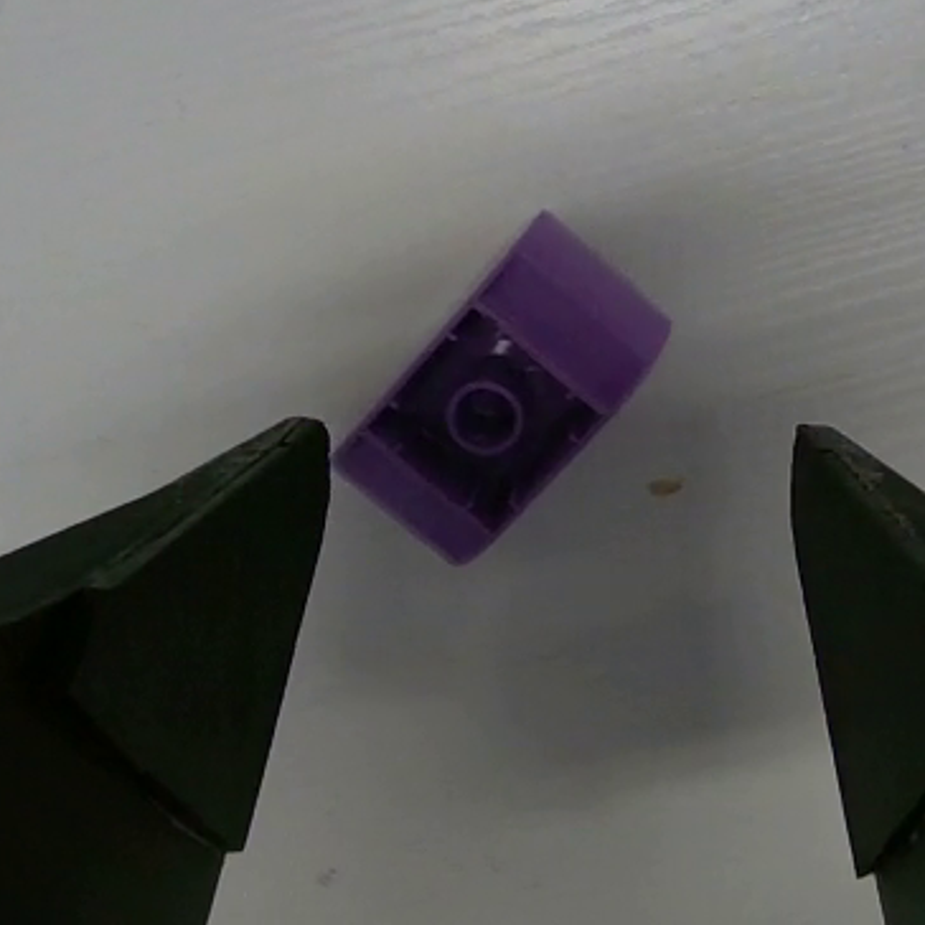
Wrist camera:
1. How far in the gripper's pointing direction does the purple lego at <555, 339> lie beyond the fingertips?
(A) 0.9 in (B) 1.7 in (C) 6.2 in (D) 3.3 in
A
